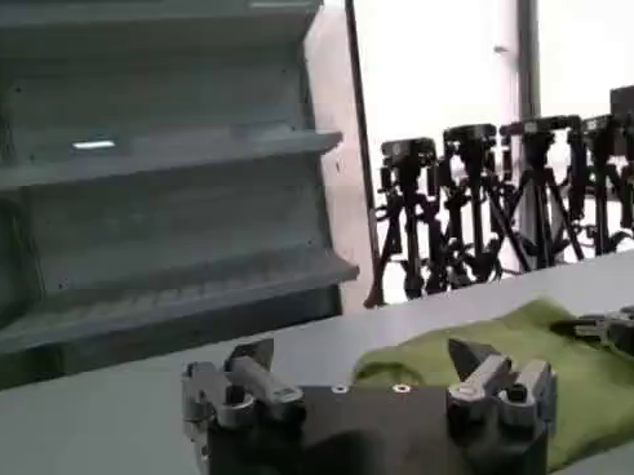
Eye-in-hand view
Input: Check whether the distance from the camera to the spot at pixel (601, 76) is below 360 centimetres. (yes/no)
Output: yes
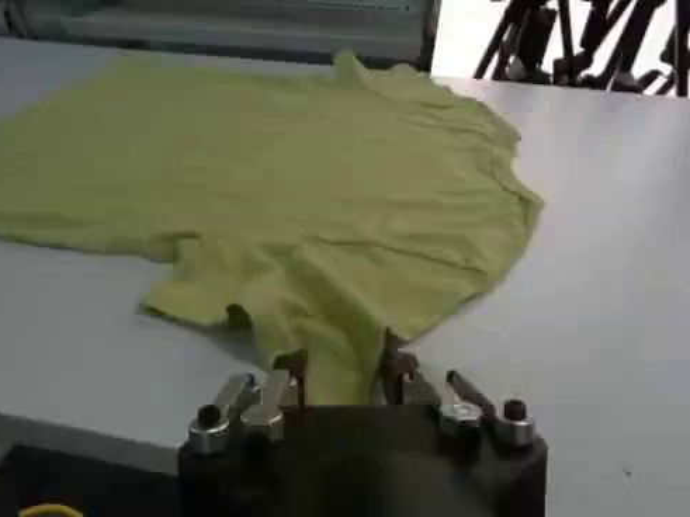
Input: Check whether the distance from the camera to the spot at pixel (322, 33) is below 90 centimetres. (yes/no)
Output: no
